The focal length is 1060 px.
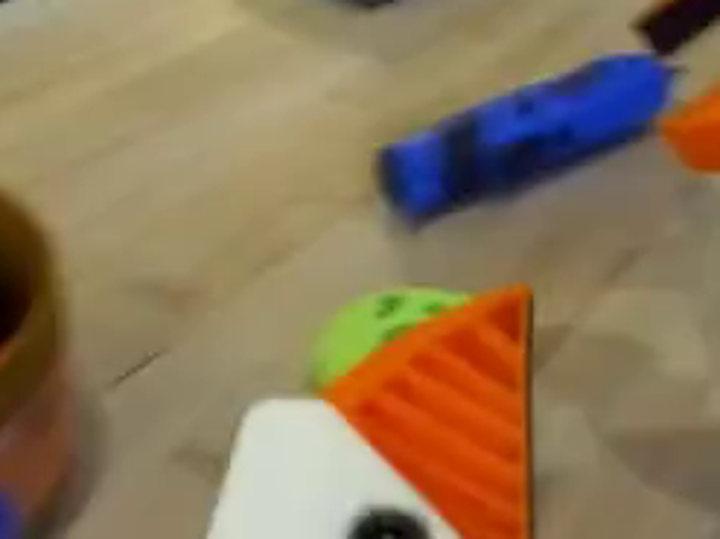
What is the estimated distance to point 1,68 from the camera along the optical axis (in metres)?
0.664

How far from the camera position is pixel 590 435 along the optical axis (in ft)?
1.432

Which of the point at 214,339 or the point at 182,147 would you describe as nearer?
the point at 214,339

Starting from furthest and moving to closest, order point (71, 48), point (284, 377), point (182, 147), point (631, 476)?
1. point (71, 48)
2. point (182, 147)
3. point (284, 377)
4. point (631, 476)

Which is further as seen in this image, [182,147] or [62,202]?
[182,147]

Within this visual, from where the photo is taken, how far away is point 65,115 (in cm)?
62.4

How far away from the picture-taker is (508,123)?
564mm

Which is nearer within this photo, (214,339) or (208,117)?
(214,339)

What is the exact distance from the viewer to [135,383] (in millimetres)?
458

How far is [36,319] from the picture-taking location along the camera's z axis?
33.9 cm

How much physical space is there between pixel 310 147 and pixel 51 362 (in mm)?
281

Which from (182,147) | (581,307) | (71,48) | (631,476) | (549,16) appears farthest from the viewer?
(549,16)

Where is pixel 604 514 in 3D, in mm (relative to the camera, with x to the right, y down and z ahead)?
(95, 96, 403)

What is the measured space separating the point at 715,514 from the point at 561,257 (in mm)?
170

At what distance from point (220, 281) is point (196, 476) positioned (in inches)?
4.67

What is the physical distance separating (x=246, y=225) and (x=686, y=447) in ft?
0.800

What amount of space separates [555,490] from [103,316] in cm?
21.4

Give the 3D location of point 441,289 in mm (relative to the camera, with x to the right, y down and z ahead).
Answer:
(40, 10, 510)

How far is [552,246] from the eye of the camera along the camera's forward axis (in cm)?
53.9

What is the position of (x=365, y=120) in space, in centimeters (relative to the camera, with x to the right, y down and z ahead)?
(0.5, -8.7, 63.0)

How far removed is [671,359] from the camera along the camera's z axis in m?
0.472

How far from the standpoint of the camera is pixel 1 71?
2.168ft

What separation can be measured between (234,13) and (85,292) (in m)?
0.301
